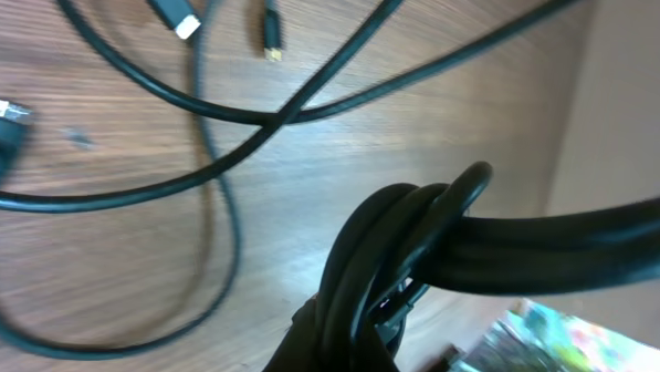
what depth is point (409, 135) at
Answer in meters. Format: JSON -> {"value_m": 0.348}
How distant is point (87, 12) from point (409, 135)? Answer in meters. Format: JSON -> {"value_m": 0.266}
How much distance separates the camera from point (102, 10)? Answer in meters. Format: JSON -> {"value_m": 0.160}
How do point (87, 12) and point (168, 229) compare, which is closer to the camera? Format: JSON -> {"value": "point (87, 12)"}
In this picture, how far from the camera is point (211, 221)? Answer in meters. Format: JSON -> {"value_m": 0.221}
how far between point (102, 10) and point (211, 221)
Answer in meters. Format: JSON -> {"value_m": 0.120}
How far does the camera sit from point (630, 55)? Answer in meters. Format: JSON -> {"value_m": 0.675}
